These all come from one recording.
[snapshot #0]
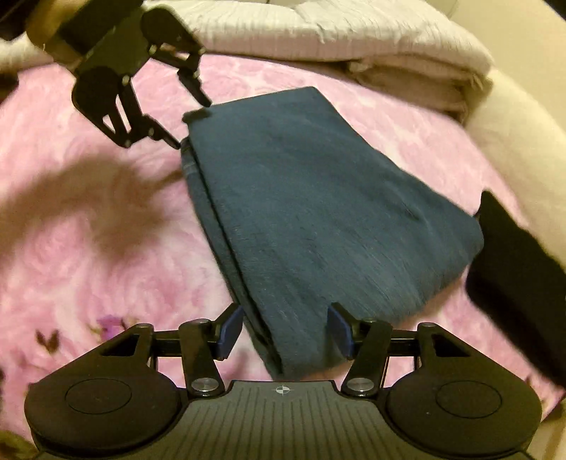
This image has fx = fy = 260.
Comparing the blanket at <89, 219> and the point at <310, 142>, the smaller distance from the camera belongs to the blanket at <89, 219>.
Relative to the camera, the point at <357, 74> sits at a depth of 60 cm.
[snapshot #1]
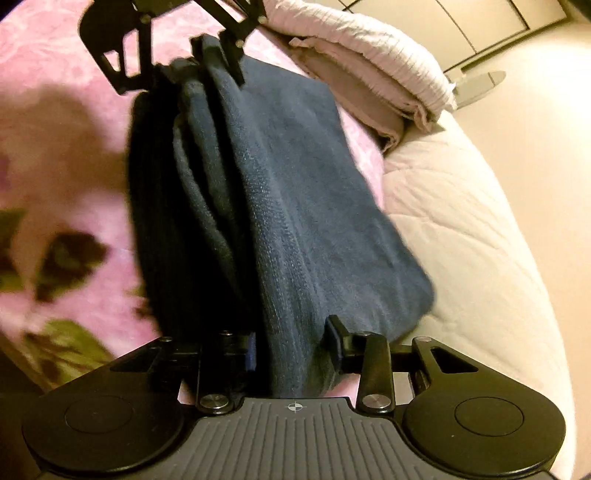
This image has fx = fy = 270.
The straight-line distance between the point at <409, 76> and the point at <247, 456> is 83 cm.
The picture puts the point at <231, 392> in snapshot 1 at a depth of 6 cm.
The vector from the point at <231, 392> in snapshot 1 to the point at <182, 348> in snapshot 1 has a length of 3 cm.
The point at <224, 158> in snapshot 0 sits 26 cm from the camera.
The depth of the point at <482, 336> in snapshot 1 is 28 cm.
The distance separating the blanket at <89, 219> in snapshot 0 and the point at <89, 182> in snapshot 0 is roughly 6 cm.
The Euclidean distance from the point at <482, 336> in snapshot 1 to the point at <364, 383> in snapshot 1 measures 32 cm.
